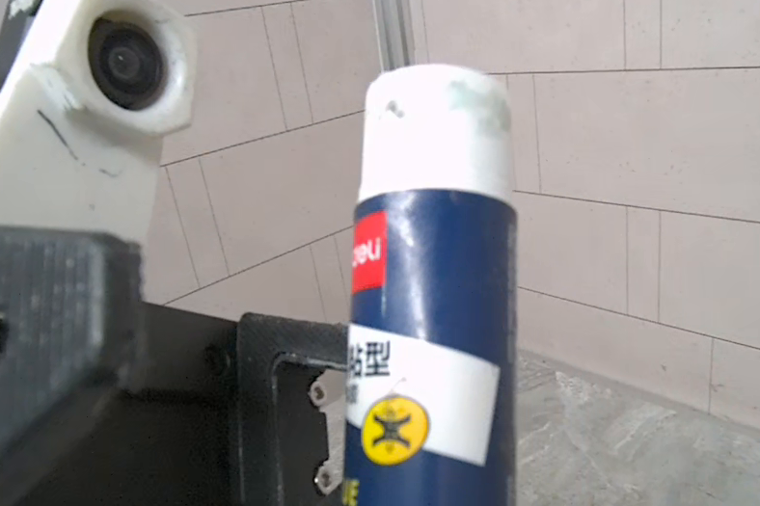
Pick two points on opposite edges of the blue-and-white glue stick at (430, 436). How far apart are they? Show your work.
Physical size ≈ 2.1 cm
Endpoints: (346, 436), (513, 436)
Apparent size = 513 - 346 = 167 px
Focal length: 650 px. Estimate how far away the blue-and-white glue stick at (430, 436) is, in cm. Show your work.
Distance = focal length × physical size / apparent size = 650 × 2.1 / 167 = 8.2 cm
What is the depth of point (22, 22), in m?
0.156
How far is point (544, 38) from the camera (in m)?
0.707
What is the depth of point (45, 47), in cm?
15.0
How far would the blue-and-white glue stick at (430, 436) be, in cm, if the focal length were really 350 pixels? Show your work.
Distance = focal length × physical size / apparent size = 350 × 2.1 / 167 = 4.4 cm
